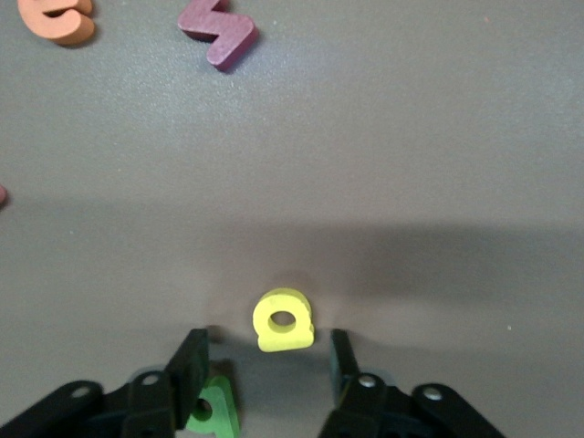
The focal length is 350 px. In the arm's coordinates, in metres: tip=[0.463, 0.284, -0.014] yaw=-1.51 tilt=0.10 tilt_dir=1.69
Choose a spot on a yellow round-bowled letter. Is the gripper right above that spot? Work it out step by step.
Yellow round-bowled letter: at (284, 320)
Going straight down, the gripper lands at: (271, 349)
Gap right in the image: about 0.007 m
Gap up in the image: about 0.016 m
Image right, in the arm's axes = (cos(yaw), sin(yaw)) = (cos(-1.51), sin(-1.51)) = (0.061, -0.998)
Image up, in the arm's axes = (-sin(yaw), cos(yaw)) = (0.998, 0.061)
Move = gap right * image right + gap up * image up = 0.007 * (0.061, -0.998) + 0.016 * (0.998, 0.061) = (0.016, -0.006) m
Target = tip + move = (0.463, 0.284) + (0.016, -0.006) = (0.479, 0.278) m
Length of the move = sqrt(0.016^2 + (-0.006)^2) = 0.017 m
Lined up (within 0.02 m)? 0.017 < 0.02, so yes
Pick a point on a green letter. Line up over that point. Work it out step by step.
Green letter: at (213, 411)
Going straight down, the gripper lands at: (271, 349)
Gap right in the image: about -0.025 m
Gap up in the image: about -0.026 m
Image right, in the arm's axes = (cos(yaw), sin(yaw)) = (cos(-1.51), sin(-1.51)) = (0.061, -0.998)
Image up, in the arm's axes = (-sin(yaw), cos(yaw)) = (0.998, 0.061)
Move = gap right * image right + gap up * image up = -0.025 * (0.061, -0.998) + (-0.026) * (0.998, 0.061) = (-0.027, 0.023) m
Target = tip + move = (0.463, 0.284) + (-0.027, 0.023) = (0.436, 0.307) m
Length of the move = sqrt((-0.027)^2 + 0.023^2) = 0.035 m
Lined up to begin with (within 0.02 m)? 0.035 >= 0.02, so no
